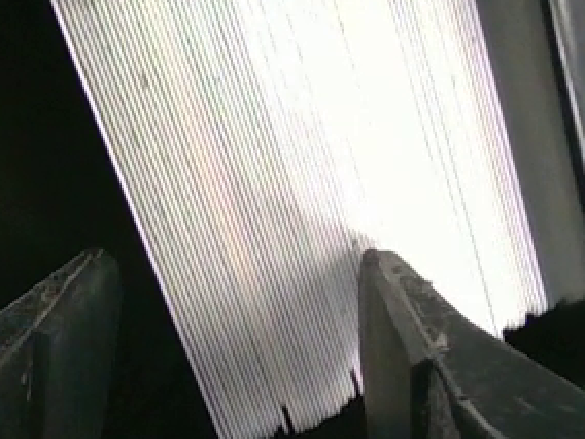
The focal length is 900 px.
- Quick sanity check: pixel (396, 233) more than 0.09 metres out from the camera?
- yes
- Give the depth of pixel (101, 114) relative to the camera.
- approx. 0.14 metres
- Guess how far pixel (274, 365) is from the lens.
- approx. 0.15 metres
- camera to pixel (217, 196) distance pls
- approx. 0.14 metres
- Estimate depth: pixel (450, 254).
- approx. 0.16 metres
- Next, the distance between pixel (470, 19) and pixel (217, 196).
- approx. 0.05 metres
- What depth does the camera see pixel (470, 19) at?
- approx. 0.14 metres
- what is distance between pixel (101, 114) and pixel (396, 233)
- approx. 0.05 metres
